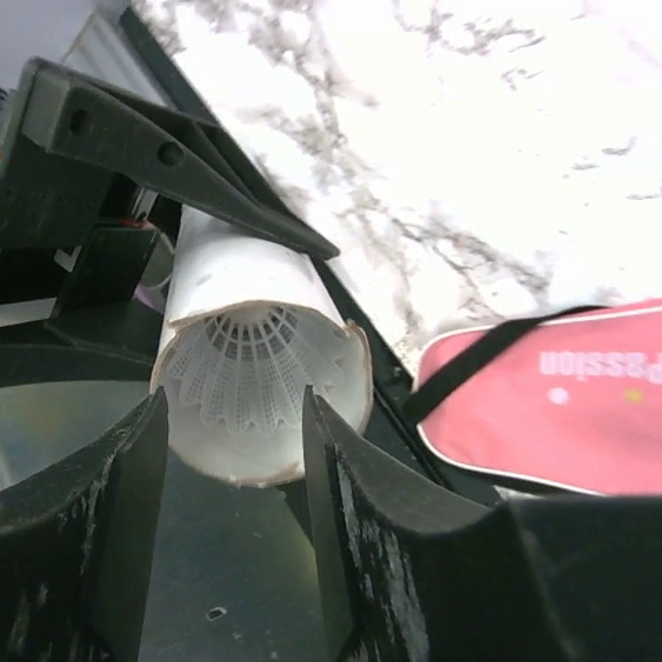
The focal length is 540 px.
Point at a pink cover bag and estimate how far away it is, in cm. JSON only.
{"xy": [573, 399], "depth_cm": 33.7}
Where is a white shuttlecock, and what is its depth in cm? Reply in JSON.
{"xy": [247, 341], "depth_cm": 20.4}
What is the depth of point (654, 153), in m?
0.347
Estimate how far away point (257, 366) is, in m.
0.199
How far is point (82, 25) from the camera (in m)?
0.659
